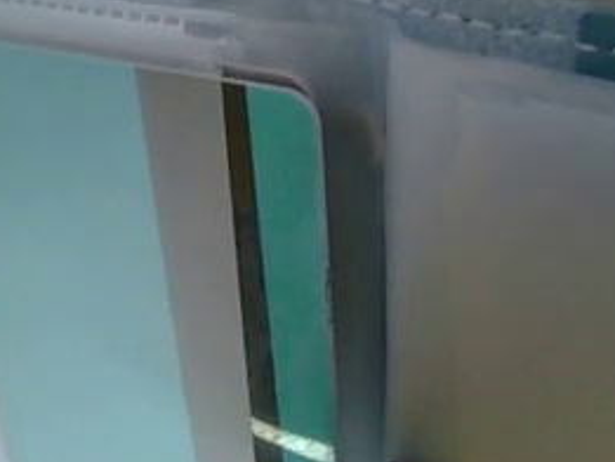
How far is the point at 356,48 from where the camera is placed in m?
0.08

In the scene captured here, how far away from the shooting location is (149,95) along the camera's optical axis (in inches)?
3.40

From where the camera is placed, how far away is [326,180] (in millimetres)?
80

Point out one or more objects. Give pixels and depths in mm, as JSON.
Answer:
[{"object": "teal card", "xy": [31, 243], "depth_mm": 108}]

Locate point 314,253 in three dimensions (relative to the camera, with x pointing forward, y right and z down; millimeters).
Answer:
(84, 1, 2)

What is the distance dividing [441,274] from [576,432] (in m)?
0.02

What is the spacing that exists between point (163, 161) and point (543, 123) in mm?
38

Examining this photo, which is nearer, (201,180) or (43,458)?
(201,180)

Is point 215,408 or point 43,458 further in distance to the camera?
point 43,458

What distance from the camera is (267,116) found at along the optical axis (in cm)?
8.0

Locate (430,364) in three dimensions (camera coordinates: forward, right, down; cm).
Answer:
(8.2, 1.1, 1.2)

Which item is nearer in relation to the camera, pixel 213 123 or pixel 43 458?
pixel 213 123

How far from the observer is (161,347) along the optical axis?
0.337 ft

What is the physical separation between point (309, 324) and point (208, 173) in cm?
1.7

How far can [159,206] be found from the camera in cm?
9.2

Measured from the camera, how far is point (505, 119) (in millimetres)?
68

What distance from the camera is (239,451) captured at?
104 mm

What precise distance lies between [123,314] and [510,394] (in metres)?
0.04
